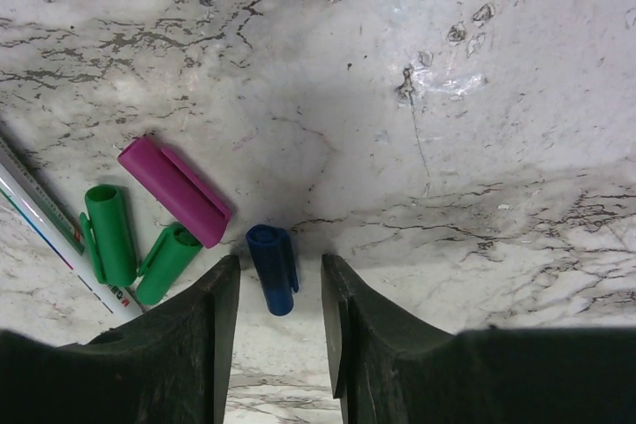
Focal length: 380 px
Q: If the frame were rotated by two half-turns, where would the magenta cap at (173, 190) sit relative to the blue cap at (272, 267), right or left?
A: left
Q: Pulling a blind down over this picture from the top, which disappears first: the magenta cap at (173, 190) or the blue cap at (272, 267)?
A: the magenta cap
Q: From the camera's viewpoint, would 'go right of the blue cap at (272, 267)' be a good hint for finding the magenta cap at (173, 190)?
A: no
